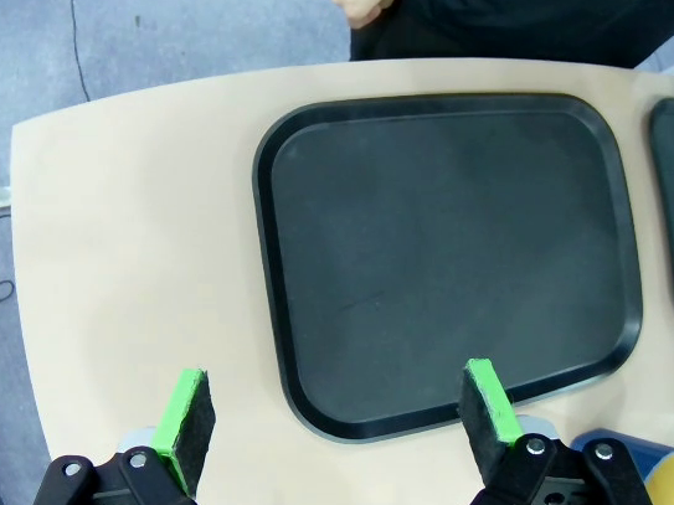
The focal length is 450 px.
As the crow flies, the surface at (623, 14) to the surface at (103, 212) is 50.7 centimetres.
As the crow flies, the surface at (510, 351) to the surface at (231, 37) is 121.6 centimetres.
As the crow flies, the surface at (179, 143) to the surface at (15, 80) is 131.1 centimetres.
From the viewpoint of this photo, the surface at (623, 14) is 33.0 centimetres away.
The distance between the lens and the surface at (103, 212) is 32.5 centimetres.
